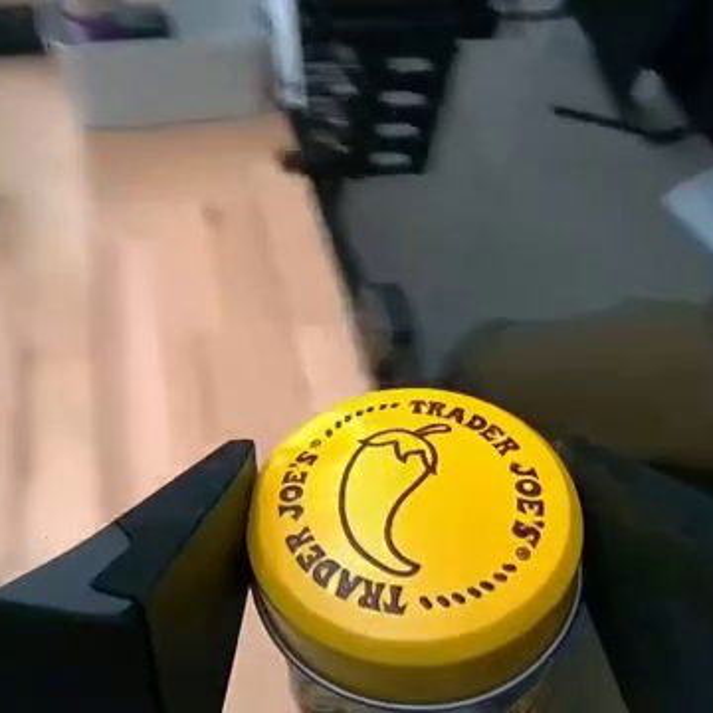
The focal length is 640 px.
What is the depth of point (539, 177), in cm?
210.5
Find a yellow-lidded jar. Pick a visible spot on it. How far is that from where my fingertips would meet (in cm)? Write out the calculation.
Where the fingertips would meet: pixel (397, 474), depth ≈ 11.0 cm
Yellow-lidded jar: pixel (410, 545), depth ≈ 8.3 cm
Forward = object depth − fingertip depth = 8.3 − 11.0 = -2.7 cm
Right of the fingertips ≈ -0.1 cm
Down from the fingertips ≈ 0.5 cm
Straight-line distance = √(forward² + right² + down²) = √((-2.7)² + (-0.1)² + 0.5²) = 2.7 cm
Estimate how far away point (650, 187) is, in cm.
214.4
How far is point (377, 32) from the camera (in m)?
0.695
